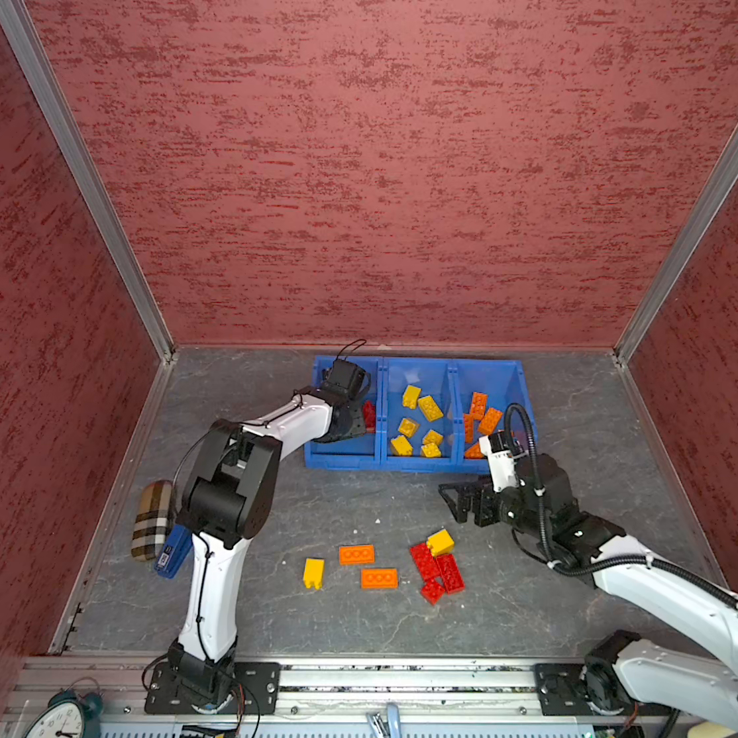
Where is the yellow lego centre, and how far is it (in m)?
(440, 542), 0.892 m
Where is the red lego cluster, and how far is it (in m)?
(439, 574), 0.864 m
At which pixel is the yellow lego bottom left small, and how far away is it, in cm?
(314, 570), 85.9 cm
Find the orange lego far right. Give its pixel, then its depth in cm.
(479, 399), 112.0 cm
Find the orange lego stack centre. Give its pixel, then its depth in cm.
(369, 578), 86.8 cm
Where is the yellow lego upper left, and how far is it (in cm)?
(403, 448), 100.6 cm
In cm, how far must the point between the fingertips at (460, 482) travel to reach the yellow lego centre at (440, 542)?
12.9
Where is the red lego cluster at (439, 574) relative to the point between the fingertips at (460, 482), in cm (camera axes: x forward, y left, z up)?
1.2, 3.5, -16.7
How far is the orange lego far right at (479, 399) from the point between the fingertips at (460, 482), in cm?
31.8
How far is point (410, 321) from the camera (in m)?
1.207
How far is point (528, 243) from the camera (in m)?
1.025
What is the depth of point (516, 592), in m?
0.862
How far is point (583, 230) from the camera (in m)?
1.000
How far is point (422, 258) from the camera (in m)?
1.053
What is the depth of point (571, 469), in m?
1.029
